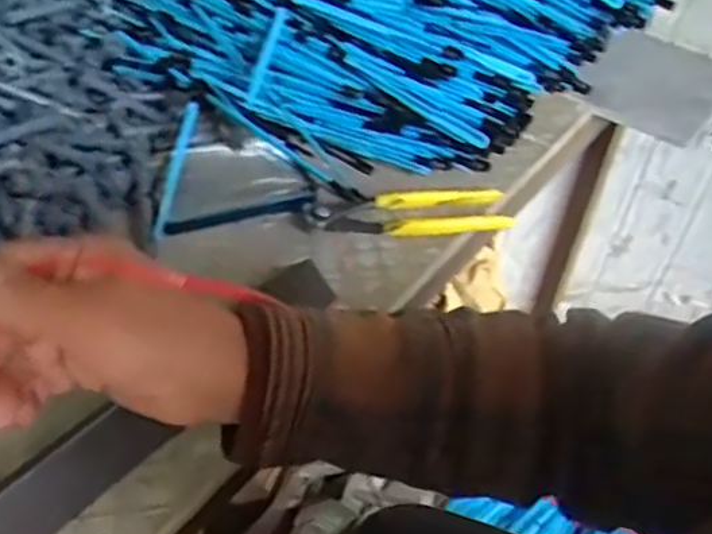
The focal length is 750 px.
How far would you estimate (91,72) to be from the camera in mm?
658

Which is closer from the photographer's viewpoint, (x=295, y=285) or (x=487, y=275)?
(x=295, y=285)

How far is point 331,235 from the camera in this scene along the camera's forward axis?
580 millimetres

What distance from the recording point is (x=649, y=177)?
930 mm

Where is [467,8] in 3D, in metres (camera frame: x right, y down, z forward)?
(0.099, -0.231, 0.669)

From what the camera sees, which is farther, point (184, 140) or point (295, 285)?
point (184, 140)

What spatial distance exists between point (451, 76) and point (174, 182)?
0.250 m

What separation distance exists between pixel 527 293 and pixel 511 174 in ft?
1.694

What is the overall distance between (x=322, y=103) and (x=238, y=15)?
4.90 inches

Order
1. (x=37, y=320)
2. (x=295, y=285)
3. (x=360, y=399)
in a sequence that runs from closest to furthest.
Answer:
(x=37, y=320) < (x=360, y=399) < (x=295, y=285)

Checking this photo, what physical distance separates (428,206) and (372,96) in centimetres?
10.6

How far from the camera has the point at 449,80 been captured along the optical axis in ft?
2.093

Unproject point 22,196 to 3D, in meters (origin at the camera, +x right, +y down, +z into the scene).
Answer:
(-0.241, -0.051, 0.540)

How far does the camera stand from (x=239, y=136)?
2.148ft

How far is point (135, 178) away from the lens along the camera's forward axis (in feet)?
1.947

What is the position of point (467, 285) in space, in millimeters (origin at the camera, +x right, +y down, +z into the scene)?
(161, 26, 1077)

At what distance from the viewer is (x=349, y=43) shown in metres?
0.654

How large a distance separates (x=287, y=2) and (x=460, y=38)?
16.0 centimetres

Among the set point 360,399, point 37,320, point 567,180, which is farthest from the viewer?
point 567,180

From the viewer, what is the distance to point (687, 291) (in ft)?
3.223

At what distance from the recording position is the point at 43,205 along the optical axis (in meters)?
0.549

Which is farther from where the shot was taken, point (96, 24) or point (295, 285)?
point (96, 24)

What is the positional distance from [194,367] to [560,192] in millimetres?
813
